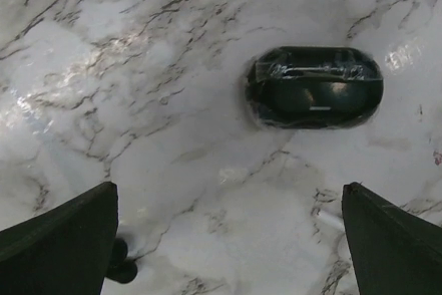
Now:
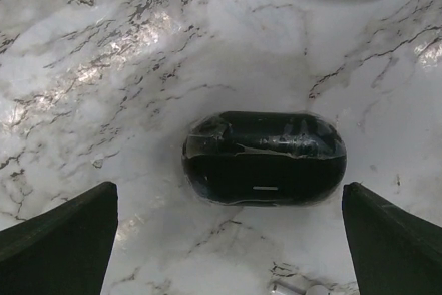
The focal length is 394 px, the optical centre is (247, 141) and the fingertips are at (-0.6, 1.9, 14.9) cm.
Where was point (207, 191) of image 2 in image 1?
[271, 113]
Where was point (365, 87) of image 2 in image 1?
[393, 28]
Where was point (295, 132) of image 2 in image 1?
[344, 59]
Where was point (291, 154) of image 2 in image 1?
[342, 77]
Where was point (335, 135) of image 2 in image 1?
[375, 63]
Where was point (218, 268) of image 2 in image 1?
[268, 196]
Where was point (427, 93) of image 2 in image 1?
out of view
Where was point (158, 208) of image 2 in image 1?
[216, 141]
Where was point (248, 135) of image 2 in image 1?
[306, 62]
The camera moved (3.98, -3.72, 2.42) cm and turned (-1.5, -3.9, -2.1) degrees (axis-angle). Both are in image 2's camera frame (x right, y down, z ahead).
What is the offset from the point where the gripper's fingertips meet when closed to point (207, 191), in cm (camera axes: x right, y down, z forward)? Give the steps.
In image 1: (271, 113)
Lens distortion: small
Corrected for the turn = (271, 113) rotated by (1.5, 3.9, 2.1) degrees = (299, 104)
Shift in x = 299 − 207 = 92 px
Pixels from centre = 299 − 247 = 52 px
Depth = (focal length × move right − pixels from centre × move ahead) / shift = (394 × 3.98 − 52 × 2.42) / 92 = (1568.12 − 125.84) / 92 = 1442.28 / 92 = 15.7 cm
Right of the camera = (x − centre x) × depth / focal length = (207 − 247) × 15.7 / 394 = -1.6 cm
Down from the camera = (y − centre y) × depth / focal length = (191 − 141) × 15.7 / 394 = 2.0 cm
Offset = (right, down, depth) − fingertips = (-1.6, 2.0, 15.7) − (-0.6, 1.9, 14.9) = (-1.0, 0.1, 0.8) cm
Between the fingers? yes
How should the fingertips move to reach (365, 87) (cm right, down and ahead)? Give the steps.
In image 1: (393, 28)
Lens distortion: small
Corrected for the turn = (393, 28) rotated by (1.5, 3.9, 2.1) degrees = (430, 19)
Shift in y = 19 − 87 = -68 px
Pixels from centre = 19 − 141 = -122 px
Depth = (focal length × move down − pixels from centre × move ahead) / shift = (394 × (-3.72) − (-122) × 2.42) / (-68) = (-1465.68 − (-295.24)) / (-68) = -1170.44 / (-68) = 17.2 cm
Right of the camera = (x − centre x) × depth / focal length = (365 − 247) × 17.2 / 394 = 5.2 cm
Down from the camera = (y − centre y) × depth / focal length = (87 − 141) × 17.2 / 394 = -2.4 cm
Offset = (right, down, depth) − fingertips = (5.2, -2.4, 17.2) − (-0.6, 1.9, 14.9) = (5.8, -4.3, 2.3) cm
Between the fingers? no
